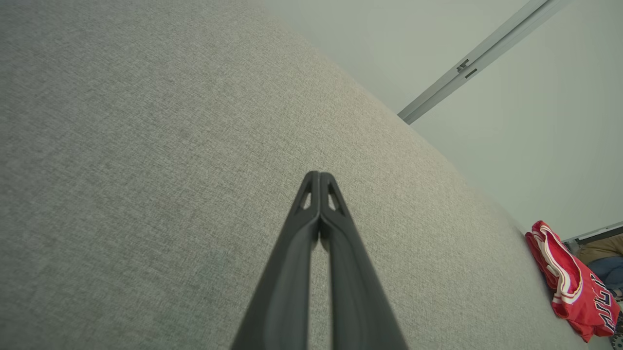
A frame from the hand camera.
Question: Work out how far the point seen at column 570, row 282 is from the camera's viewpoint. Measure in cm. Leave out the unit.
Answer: 40.3

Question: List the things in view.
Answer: gripper fingers, grey surface, red and white cloth, pale wall, metal strip

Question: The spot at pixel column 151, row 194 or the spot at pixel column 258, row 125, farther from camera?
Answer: spot at pixel column 258, row 125

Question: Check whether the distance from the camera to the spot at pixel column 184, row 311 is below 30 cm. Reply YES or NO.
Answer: YES

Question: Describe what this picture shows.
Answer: A dark two-fingered gripper points out over a wide grey textured surface, with a bundled red and white cloth near the right edge and a pale wall behind.

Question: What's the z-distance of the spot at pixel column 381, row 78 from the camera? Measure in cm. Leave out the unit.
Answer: 71.2

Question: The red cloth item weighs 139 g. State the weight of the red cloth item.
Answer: The red cloth item weighs 139 g.

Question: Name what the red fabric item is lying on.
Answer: a grey textured surface

